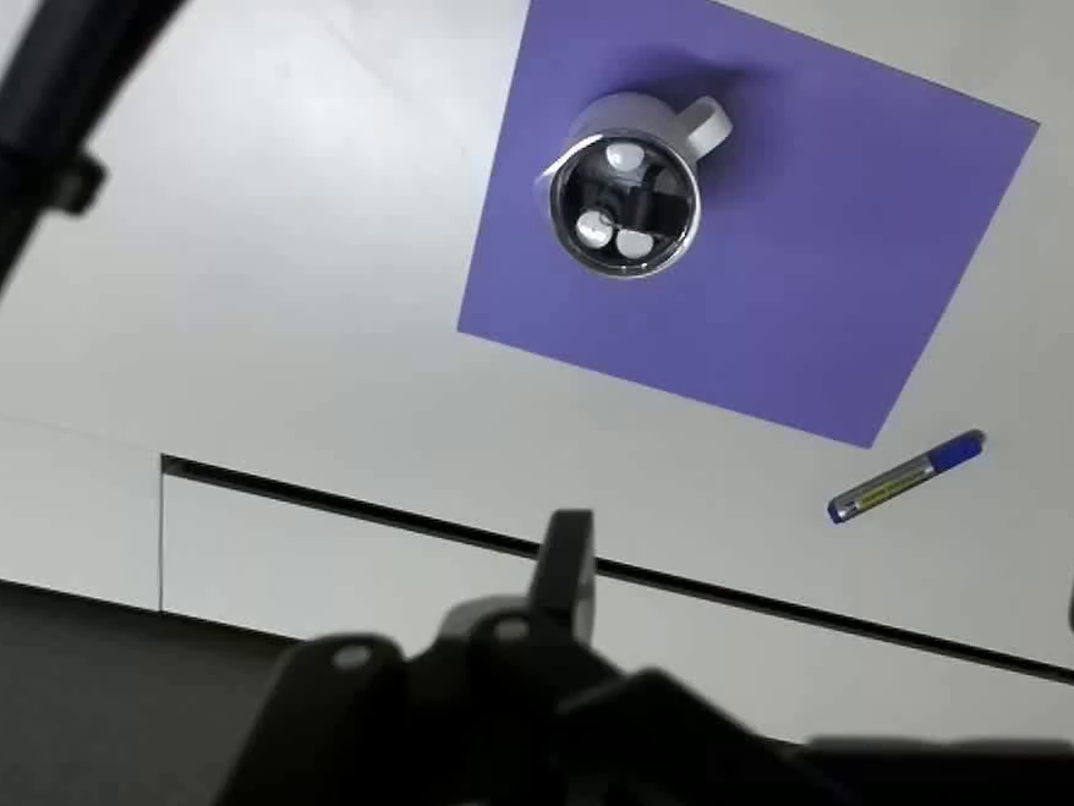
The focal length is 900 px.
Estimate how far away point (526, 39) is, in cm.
54.0
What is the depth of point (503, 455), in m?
0.707
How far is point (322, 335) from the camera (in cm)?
64.9
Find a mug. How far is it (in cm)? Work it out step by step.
Pixel: (620, 185)
Edges: (595, 271), (653, 97)
Span in the image = sqrt((653 - 595)^2 + (271 - 97)^2) = 183 px
Physical span ≈ 11.2 cm
Distance from the camera = focal length * physical span / span in the image = 900 * 11.2 / 183 = 55.1 cm
